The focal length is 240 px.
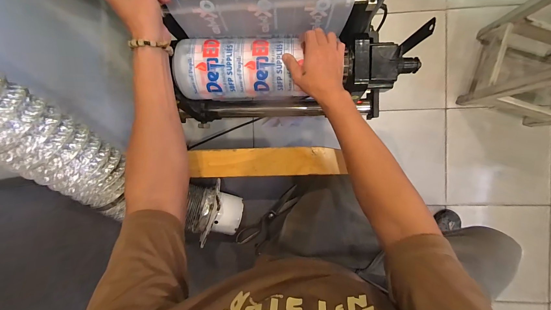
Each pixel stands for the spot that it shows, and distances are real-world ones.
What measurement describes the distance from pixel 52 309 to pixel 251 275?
40.0cm

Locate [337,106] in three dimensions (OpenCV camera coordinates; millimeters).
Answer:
(102, -81, 389)

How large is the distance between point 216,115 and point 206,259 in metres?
0.41

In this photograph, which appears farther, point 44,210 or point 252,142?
point 252,142

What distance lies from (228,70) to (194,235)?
440 mm

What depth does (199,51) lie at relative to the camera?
1.594 feet

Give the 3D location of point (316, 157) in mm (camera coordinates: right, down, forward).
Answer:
(87, 6, 496)

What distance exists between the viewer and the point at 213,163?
0.51 meters

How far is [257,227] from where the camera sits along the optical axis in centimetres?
64.5

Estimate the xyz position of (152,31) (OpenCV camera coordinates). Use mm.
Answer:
(-182, -182, 348)

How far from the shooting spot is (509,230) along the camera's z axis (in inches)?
40.90

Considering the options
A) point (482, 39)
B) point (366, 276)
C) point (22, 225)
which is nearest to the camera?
point (22, 225)

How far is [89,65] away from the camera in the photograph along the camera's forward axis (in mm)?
668

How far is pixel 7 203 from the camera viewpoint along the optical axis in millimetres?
377

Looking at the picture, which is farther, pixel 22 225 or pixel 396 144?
pixel 396 144

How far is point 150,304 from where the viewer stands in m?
0.25

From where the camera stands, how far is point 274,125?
100.3 centimetres

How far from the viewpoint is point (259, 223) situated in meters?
0.64

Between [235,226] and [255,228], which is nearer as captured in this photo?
[235,226]

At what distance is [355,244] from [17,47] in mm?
818

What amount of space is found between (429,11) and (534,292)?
1.23 meters

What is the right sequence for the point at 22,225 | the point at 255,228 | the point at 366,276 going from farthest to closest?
1. the point at 255,228
2. the point at 366,276
3. the point at 22,225

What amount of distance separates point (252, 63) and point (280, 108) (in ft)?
0.77
